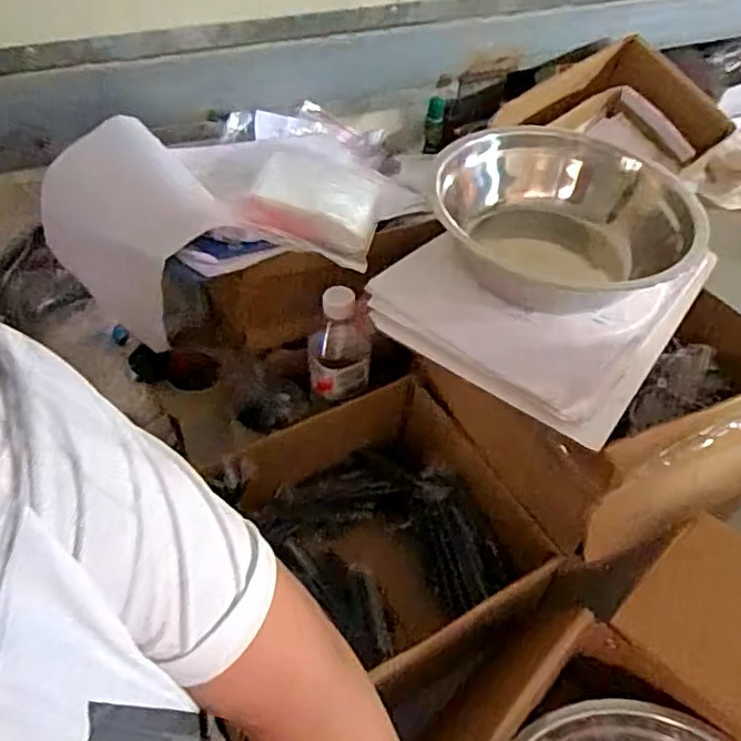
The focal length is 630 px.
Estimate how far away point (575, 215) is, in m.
0.579
